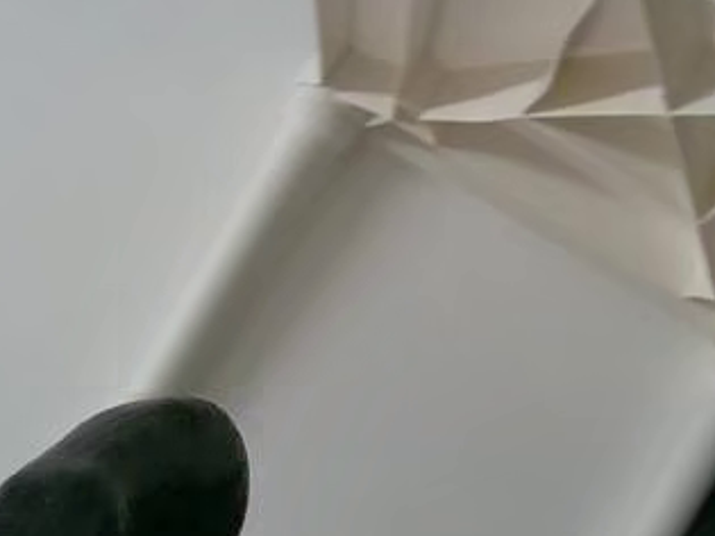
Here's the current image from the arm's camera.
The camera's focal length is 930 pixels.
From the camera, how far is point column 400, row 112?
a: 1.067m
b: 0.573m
b

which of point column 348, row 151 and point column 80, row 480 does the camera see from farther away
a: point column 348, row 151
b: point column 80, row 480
a

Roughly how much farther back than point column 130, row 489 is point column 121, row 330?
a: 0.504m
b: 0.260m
a

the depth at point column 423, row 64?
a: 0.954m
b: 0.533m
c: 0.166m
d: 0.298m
b

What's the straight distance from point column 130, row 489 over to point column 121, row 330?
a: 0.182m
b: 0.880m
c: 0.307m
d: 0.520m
d

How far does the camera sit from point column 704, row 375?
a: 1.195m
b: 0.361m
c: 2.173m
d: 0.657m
d

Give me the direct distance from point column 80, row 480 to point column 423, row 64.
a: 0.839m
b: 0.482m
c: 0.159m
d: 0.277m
b

